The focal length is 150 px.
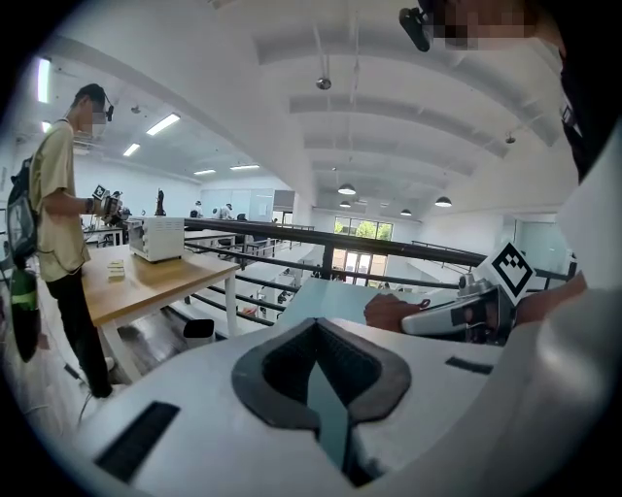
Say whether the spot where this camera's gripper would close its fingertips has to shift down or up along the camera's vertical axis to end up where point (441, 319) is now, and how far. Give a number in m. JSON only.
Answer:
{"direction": "down", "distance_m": 0.029}

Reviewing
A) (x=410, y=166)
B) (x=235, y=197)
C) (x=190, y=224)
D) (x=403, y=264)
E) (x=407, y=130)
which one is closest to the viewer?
(x=190, y=224)

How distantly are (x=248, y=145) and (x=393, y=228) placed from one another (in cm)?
657.1

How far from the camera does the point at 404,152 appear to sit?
12.178 feet

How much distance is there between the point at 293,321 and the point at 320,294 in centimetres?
23.4

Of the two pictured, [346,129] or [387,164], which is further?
[387,164]

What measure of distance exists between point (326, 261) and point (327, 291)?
0.269 meters

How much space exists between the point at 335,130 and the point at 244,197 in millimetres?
4010

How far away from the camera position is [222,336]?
1.035 meters

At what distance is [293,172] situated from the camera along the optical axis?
3.972 metres

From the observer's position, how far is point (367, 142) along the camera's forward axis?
3686 mm

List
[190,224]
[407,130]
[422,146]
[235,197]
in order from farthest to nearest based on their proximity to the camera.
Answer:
[235,197], [422,146], [407,130], [190,224]

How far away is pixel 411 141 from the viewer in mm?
3138

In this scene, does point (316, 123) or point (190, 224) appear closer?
point (190, 224)

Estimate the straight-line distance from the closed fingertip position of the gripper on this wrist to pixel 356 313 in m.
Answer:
0.469

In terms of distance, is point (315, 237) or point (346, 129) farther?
point (346, 129)

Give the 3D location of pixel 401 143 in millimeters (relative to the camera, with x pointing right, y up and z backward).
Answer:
(2566, 3032, -3351)

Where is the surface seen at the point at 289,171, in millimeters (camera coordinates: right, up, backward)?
(-668, 2096, -3747)

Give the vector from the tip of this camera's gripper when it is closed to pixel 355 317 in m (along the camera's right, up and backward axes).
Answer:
(0.139, -0.196, -0.367)

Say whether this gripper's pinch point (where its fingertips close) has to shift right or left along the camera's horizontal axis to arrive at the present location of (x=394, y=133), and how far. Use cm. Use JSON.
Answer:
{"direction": "right", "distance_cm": 214.6}

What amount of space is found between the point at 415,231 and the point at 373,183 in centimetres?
309.9

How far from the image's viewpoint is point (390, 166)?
4.426m

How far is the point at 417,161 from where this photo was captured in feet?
12.402

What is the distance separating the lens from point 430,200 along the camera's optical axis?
18.284ft

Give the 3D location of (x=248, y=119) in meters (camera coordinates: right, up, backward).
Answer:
(-0.999, 1.961, -1.720)

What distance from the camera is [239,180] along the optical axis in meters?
5.207

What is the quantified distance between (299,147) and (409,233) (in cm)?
604.3
